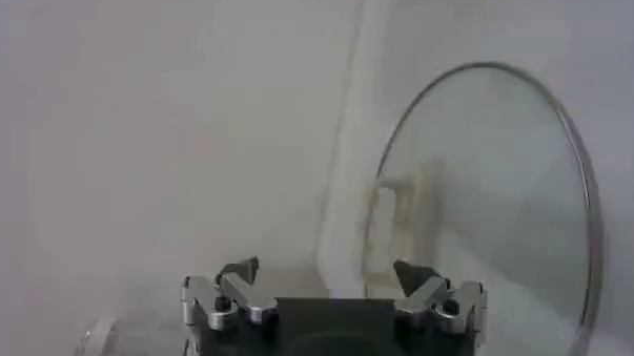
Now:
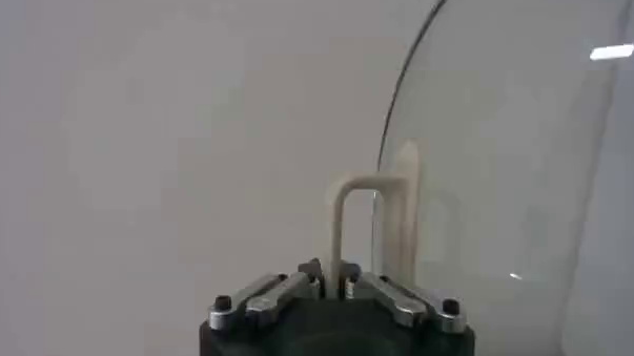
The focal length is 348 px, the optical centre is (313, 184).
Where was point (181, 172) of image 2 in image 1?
out of view
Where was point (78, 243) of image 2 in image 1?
out of view
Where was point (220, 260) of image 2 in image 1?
[14, 172]
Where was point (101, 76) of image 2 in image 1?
out of view
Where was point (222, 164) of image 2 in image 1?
[14, 74]
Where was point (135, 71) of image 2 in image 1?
out of view
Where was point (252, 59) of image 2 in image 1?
out of view
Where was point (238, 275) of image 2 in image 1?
[36, 187]
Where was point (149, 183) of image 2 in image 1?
out of view
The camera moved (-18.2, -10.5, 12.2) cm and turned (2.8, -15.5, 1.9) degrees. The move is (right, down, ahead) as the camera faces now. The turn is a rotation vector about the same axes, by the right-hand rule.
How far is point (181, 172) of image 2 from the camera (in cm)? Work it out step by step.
Same point in image 1: out of view, so can't triangulate
Depth ~ 58.3 cm
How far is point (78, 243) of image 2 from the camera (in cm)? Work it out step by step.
Same point in image 1: out of view, so can't triangulate
Depth ~ 63.4 cm
